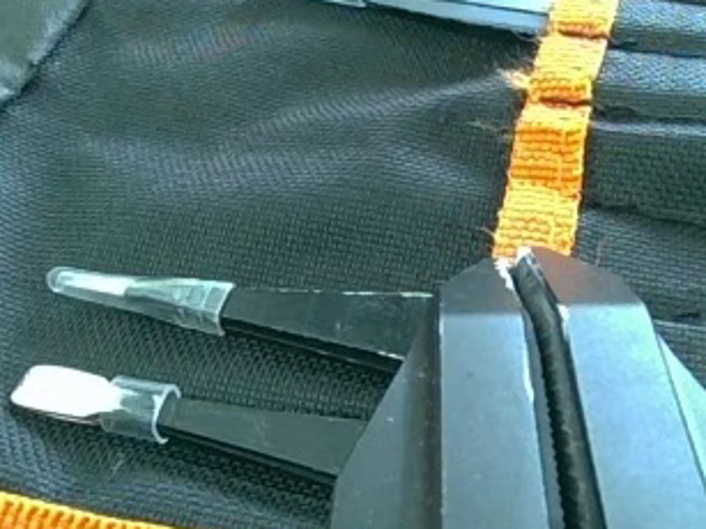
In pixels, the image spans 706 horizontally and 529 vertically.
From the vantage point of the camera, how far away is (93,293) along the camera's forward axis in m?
0.12

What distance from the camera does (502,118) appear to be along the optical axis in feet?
0.42

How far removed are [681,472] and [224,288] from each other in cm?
6.8

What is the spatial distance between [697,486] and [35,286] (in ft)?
0.31

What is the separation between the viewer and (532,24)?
0.14 meters

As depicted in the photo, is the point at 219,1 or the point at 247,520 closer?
the point at 247,520

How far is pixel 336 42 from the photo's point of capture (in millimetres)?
150

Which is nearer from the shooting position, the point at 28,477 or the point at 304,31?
the point at 28,477

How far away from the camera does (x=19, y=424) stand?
0.11m

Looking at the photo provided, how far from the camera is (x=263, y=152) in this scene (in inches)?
5.28

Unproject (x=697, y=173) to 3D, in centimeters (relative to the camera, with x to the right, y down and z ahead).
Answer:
(4.6, -1.2, 11.6)

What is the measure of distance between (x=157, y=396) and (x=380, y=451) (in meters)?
0.05

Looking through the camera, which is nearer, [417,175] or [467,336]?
[467,336]

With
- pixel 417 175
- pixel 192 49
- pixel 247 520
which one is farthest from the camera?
pixel 192 49

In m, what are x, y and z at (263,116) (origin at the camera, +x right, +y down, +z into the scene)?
(-0.014, -0.023, 0.141)

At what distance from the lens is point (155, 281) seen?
0.12m

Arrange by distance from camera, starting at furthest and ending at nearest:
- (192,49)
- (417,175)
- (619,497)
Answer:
(192,49), (417,175), (619,497)

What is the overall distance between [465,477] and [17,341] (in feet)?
0.25

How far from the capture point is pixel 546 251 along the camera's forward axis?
0.09 m

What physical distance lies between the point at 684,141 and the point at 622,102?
0.01 m

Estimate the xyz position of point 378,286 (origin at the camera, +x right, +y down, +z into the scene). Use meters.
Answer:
(0.003, 0.003, 0.117)

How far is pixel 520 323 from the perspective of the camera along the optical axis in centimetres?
7.7

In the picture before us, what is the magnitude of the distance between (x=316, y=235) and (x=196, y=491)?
0.120 ft
